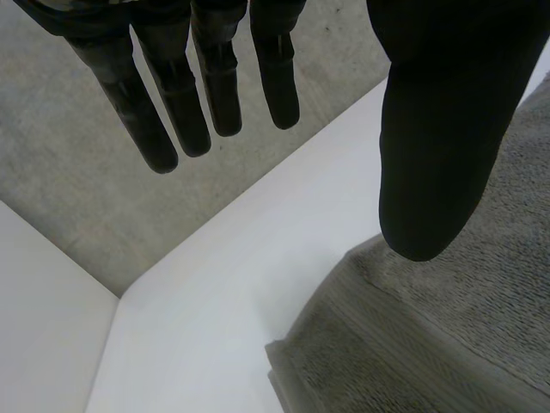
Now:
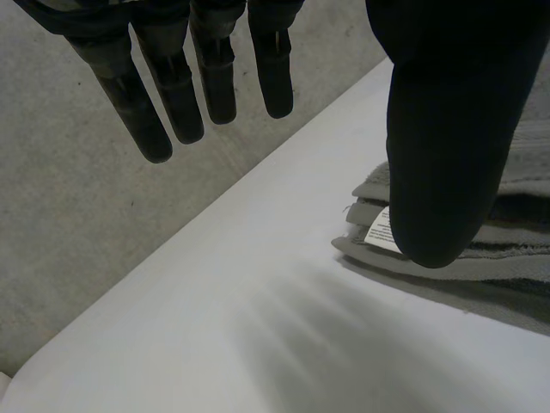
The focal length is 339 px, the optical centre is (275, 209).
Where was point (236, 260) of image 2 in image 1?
[334, 206]
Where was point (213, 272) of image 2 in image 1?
[308, 216]
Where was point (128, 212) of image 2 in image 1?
[216, 156]
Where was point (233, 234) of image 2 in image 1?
[326, 181]
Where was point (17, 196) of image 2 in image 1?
[121, 137]
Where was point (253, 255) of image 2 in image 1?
[353, 202]
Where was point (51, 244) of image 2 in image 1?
[148, 184]
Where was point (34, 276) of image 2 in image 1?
[135, 212]
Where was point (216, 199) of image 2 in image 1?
[300, 146]
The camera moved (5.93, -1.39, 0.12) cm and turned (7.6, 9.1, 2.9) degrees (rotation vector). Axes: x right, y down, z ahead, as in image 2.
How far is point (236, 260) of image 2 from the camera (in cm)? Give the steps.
Same point in image 1: (334, 206)
Lens distortion: small
With the camera's turn undone = (334, 206) rotated by (-7.6, -9.1, -2.9) degrees = (281, 249)
Parallax in x = 281 - 236 = 45 px
Pixels from centre = 281 - 275 = 6 px
Depth = (focal length * move right - pixels from centre * move ahead) / parallax = (339 * 5.93 - 6 * 0.12) / 45 = (2010.27 - 0.72) / 45 = 2009.55 / 45 = 44.7 cm
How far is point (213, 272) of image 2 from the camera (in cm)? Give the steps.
Same point in image 1: (308, 216)
Lens distortion: small
With the camera's turn undone = (308, 216) rotated by (-7.6, -9.1, -2.9) degrees = (256, 261)
Parallax in x = 256 - 213 = 43 px
Pixels from centre = 256 - 275 = -19 px
Depth = (focal length * move right - pixels from centre * move ahead) / parallax = (339 * 5.93 - (-19) * 0.12) / 43 = (2010.27 - (-2.28)) / 43 = 2012.55 / 43 = 46.8 cm
